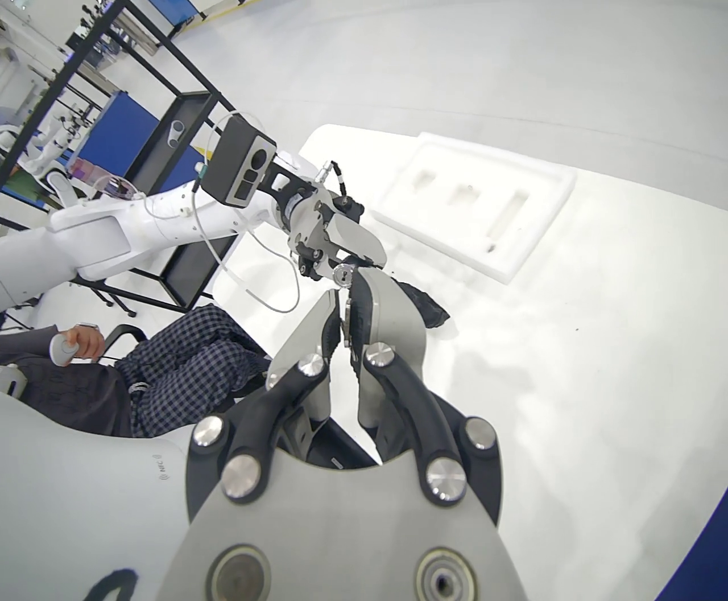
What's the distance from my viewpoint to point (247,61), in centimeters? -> 257.8 cm.
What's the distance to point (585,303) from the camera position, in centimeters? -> 38.6 cm.
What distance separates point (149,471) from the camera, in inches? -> 12.1 in.
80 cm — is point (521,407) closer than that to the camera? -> Yes.
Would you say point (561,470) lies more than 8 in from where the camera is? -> Yes.
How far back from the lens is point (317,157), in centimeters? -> 75.1 cm.
